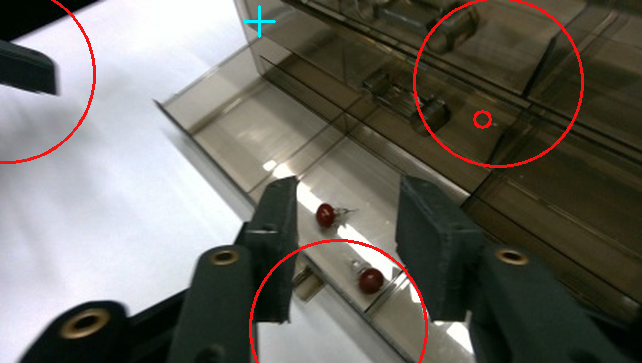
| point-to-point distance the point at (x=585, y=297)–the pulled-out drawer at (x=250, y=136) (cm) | 16.7 |
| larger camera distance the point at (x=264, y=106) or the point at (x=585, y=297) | point at (x=264, y=106) |
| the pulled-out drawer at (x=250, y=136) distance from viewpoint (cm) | 19.1 |
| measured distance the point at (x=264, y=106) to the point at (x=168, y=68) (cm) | 9.4 |
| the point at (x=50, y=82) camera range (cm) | 19.1 |
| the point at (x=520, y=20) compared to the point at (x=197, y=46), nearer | point at (x=520, y=20) |
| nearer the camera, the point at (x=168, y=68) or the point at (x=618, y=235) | point at (x=618, y=235) |
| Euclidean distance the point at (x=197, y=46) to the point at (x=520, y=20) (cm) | 23.4 |
